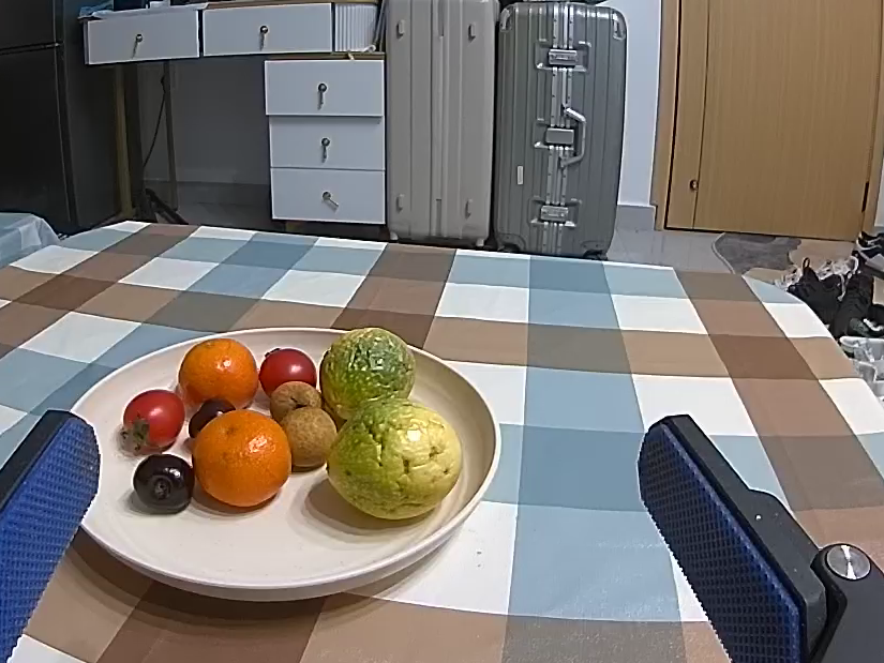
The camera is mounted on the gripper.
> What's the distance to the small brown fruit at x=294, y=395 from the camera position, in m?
0.306
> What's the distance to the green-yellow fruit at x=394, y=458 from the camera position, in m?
0.234
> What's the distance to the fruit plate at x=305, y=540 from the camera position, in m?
0.241
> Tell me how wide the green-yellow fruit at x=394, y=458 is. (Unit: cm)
4.7
